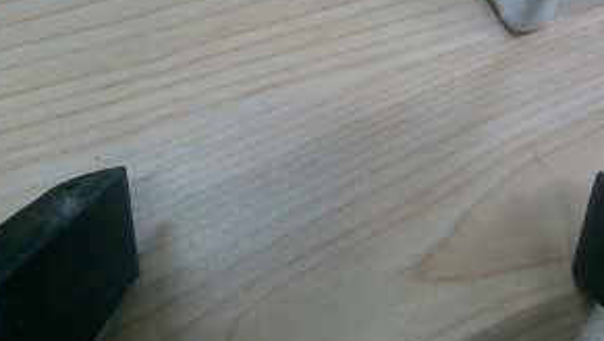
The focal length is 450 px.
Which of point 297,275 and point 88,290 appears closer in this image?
point 88,290

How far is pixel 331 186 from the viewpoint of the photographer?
4.42 inches

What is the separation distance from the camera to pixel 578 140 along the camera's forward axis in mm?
115

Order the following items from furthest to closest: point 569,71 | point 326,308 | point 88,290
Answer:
point 569,71
point 326,308
point 88,290

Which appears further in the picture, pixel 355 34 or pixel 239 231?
pixel 355 34

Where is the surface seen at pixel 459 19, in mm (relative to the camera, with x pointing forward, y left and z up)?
(133, -47, 45)

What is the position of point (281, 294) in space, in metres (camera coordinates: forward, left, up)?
(0.102, 0.005, -0.028)

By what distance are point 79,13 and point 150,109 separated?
0.140 ft

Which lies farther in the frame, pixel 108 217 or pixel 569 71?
pixel 569 71

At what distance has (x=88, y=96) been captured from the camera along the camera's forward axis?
4.92 inches

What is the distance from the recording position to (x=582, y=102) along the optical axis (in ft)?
0.39

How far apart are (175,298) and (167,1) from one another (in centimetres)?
8.9

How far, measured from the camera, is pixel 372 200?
11.0 cm

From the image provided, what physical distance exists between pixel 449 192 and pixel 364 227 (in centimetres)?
2.3

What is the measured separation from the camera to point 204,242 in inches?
4.22

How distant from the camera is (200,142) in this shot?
0.12 meters

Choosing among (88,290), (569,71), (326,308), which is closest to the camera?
(88,290)

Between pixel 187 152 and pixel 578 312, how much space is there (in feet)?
0.33

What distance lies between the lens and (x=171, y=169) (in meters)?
0.12

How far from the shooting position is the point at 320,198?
111 mm

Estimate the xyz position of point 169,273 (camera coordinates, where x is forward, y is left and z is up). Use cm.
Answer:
(10.4, 3.1, -2.4)

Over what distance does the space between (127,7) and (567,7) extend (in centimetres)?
13.2

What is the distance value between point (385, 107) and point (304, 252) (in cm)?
4.5
